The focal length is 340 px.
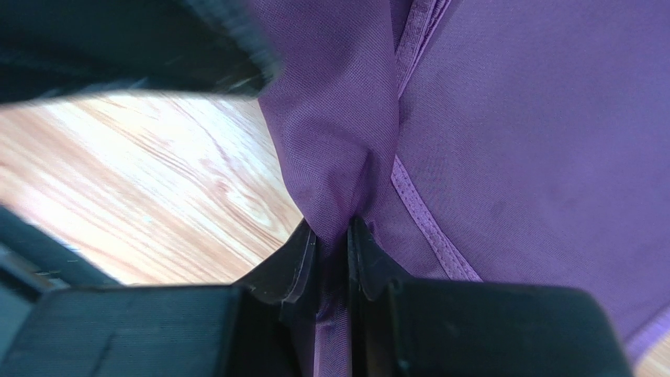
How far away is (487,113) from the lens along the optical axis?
0.14m

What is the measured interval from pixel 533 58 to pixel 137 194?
0.18 meters

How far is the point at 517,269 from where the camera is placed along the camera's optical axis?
0.16m

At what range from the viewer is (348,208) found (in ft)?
0.43

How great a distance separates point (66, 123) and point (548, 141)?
0.700ft

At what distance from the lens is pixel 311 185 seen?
0.405 feet

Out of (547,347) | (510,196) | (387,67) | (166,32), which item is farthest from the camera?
(510,196)

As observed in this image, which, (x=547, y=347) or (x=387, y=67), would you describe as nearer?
(x=547, y=347)

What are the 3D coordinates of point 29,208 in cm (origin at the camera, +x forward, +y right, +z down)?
(16.2, -14.6, 1.0)

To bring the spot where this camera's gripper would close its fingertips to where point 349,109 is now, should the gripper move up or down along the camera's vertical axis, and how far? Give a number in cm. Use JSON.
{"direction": "up", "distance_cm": 4.5}

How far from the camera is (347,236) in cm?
12.5

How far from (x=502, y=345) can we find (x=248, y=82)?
6.5 cm

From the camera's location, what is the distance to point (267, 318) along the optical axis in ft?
0.15

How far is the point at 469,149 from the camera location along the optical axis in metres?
0.14

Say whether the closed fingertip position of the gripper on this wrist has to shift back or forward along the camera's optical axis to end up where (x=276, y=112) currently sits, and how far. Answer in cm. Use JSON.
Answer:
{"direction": "back", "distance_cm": 2.1}

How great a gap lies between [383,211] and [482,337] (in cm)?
12.1

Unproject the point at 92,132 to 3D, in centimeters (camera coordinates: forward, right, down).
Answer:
(15.2, -10.8, -2.5)

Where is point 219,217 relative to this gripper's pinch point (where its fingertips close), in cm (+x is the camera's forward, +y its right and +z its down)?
(0.9, -5.2, -0.3)

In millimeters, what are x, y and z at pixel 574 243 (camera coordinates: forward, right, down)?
(153, 112, 26)

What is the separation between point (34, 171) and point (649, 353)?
1.010 feet

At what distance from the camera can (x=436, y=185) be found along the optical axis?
149 mm

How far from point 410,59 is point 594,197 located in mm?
102

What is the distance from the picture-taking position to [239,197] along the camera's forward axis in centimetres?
15.5

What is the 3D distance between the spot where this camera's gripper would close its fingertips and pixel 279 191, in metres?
0.03

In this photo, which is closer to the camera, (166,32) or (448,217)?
(166,32)

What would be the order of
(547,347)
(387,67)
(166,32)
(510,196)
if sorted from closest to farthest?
(547,347) → (166,32) → (387,67) → (510,196)

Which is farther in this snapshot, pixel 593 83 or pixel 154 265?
pixel 154 265
